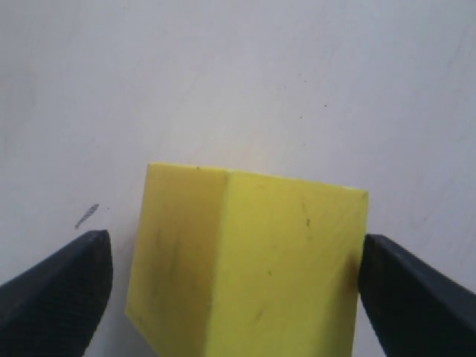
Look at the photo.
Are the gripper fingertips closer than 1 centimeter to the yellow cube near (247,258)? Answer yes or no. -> No.
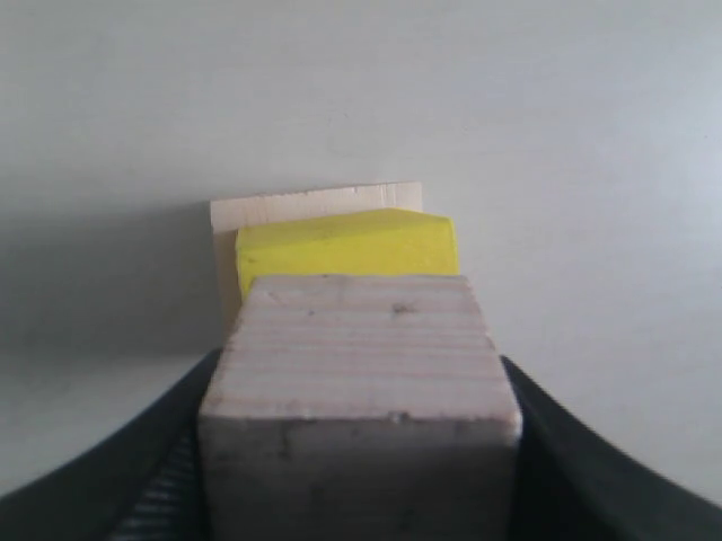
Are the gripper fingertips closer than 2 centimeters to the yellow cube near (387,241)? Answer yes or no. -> No.
